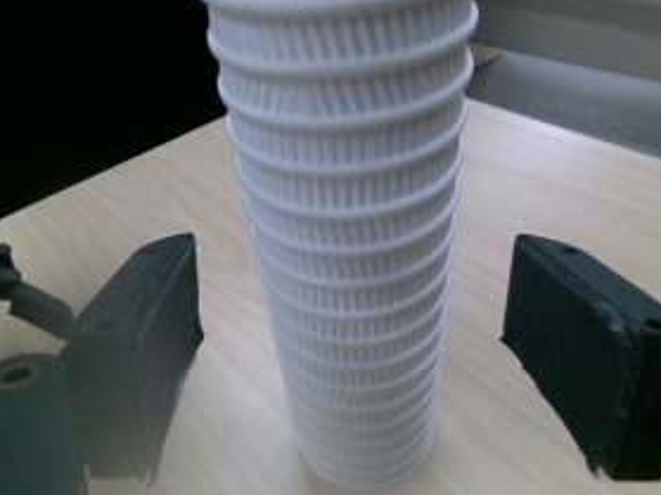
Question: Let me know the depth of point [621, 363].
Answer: around 7 cm

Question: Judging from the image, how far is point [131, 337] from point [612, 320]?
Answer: around 7 cm

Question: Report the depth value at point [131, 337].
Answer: around 7 cm

